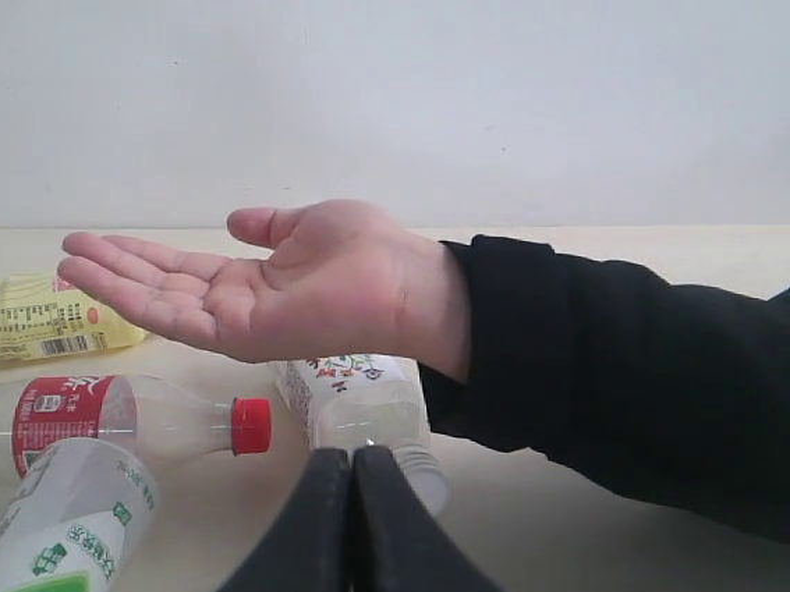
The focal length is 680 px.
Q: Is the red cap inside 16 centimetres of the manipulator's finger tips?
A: No.
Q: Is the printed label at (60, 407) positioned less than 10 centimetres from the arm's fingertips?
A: No.
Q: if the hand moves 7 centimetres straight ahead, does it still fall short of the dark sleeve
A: Yes.
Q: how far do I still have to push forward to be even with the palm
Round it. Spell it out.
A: Fourteen centimetres.
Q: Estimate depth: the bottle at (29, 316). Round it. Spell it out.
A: Forty-seven centimetres.
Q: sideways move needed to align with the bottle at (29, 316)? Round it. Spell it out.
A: Left twenty-one centimetres.
